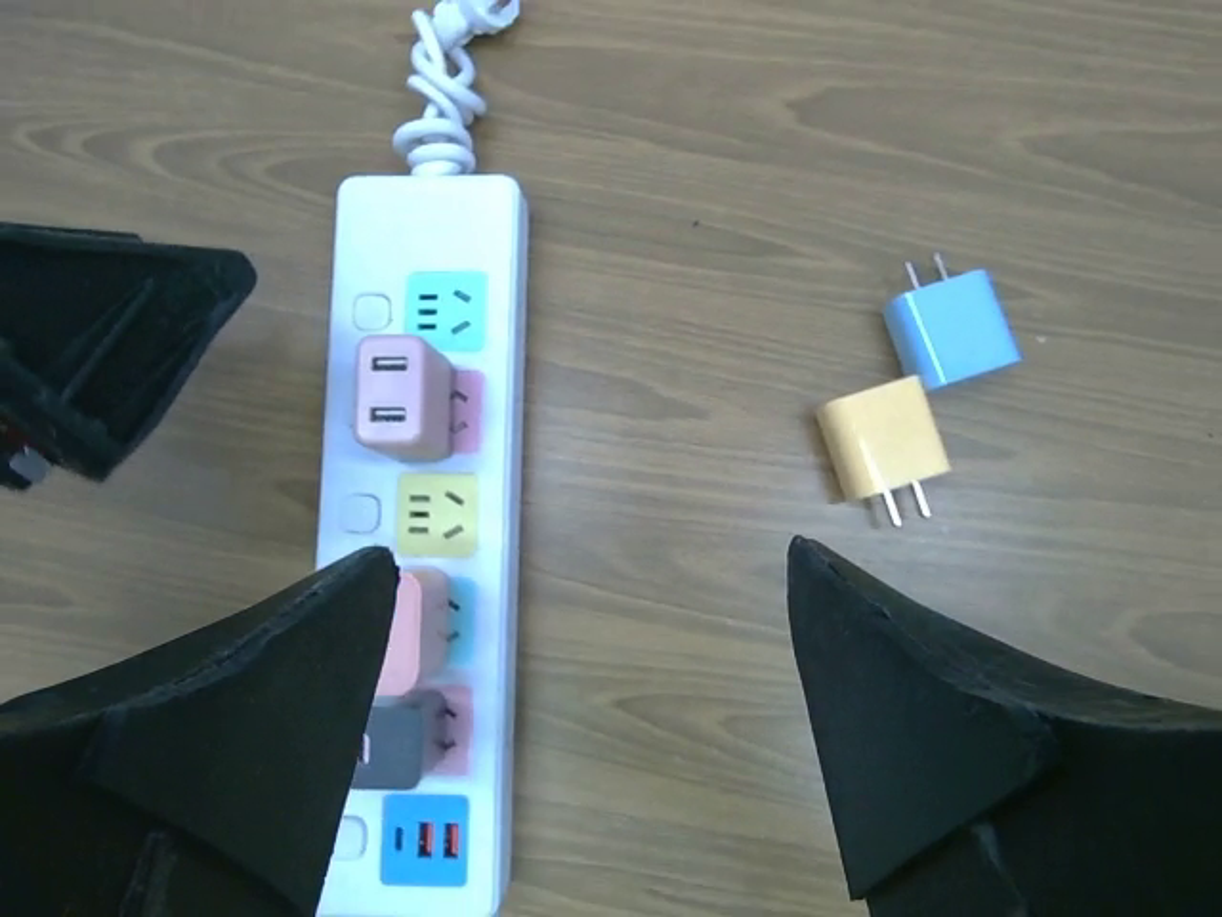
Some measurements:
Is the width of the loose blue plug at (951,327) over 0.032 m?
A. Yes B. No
A.
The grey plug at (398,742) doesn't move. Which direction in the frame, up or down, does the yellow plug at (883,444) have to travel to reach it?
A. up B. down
B.
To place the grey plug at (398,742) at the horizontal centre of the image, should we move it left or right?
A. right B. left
A.
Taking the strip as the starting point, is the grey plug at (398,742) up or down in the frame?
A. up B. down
B.
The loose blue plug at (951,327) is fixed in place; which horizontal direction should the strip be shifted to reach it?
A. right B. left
A.
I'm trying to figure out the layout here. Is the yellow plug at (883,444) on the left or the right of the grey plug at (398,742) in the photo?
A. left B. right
B.
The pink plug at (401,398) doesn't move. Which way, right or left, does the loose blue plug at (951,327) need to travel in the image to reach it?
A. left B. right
A.
